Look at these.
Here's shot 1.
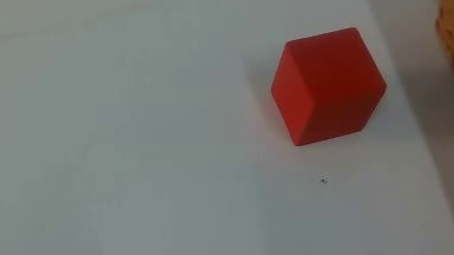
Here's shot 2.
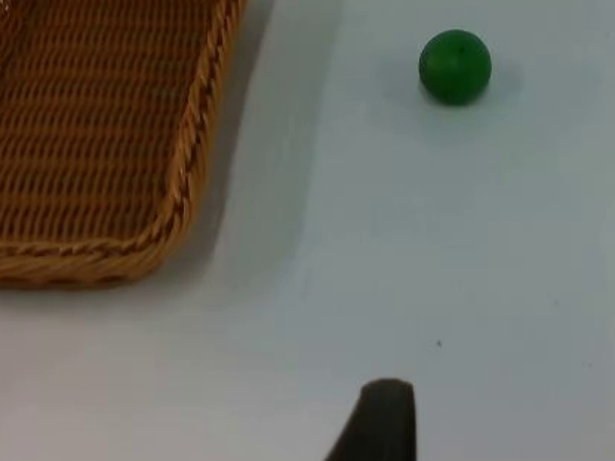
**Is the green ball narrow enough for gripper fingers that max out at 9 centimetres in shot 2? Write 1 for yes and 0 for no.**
1

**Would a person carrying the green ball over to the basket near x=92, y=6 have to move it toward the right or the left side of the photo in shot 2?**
left

